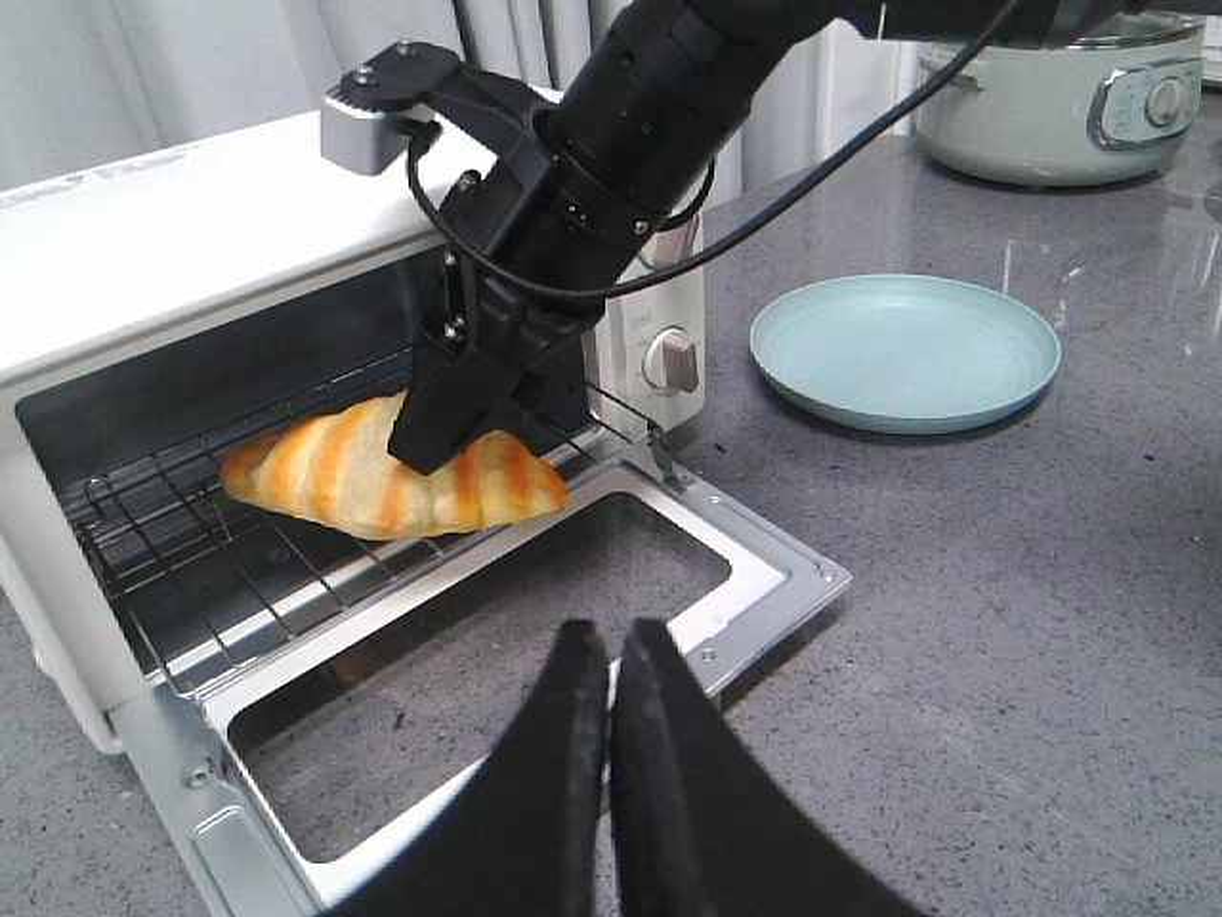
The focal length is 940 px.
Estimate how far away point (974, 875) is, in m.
0.349
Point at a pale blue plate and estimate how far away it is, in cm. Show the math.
Position in the image: (884, 352)
Opposite edges: (753, 354), (1058, 354)
Size in pixels = 1058 - 753 = 305 px
Physical size ~ 19.9 cm
Depth = focal length * physical size / size in pixels = 940 * 19.9 / 305 = 61.3 cm
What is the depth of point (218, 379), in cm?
50.8
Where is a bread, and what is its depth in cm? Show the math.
Position in the image: (325, 469)
Opposite edges: (383, 398), (399, 536)
Size in pixels = sqrt((399 - 383)**2 + (536 - 398)**2) = 139 px
Physical size ~ 6.3 cm
Depth = focal length * physical size / size in pixels = 940 * 6.3 / 139 = 42.6 cm
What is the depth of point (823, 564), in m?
0.443
